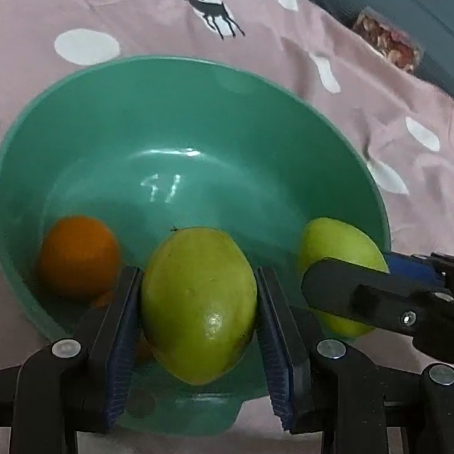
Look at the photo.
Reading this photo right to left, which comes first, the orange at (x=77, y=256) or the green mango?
the green mango
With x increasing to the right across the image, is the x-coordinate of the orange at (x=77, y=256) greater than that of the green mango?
no
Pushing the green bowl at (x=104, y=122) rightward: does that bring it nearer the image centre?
yes
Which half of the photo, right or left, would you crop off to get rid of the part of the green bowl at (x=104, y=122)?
left
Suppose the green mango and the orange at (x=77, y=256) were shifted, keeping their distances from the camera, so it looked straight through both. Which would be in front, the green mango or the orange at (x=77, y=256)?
the green mango
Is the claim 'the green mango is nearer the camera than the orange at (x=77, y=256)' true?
yes
